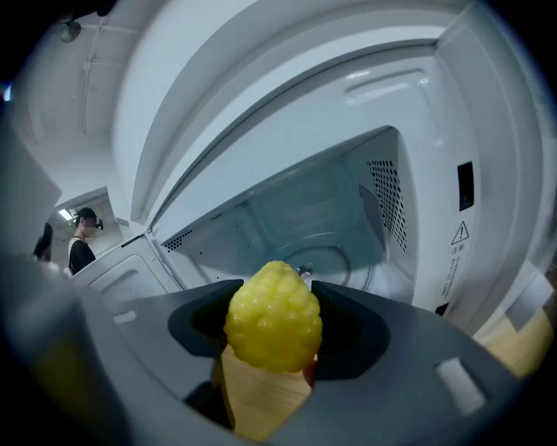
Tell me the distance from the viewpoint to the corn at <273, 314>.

~6.2 centimeters.

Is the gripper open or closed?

Closed around an object.

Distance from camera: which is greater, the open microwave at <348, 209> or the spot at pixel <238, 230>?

The spot at pixel <238, 230>.

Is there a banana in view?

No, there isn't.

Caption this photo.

A gripper holds a yellow, bumpy corn-like object in front of an open white microwave.

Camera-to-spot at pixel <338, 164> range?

~25.7 centimeters.

